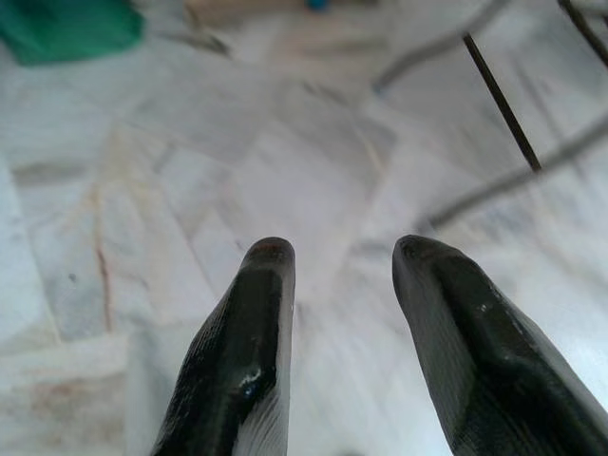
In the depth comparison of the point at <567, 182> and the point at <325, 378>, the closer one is the point at <325, 378>.
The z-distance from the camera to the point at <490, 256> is 30 inches.
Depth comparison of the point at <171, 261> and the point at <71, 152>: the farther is the point at <71, 152>.
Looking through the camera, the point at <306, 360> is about 28 inches away.
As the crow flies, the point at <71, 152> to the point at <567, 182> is 46 inches.
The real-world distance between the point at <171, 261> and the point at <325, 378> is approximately 16 inches.
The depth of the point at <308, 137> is 36 inches.
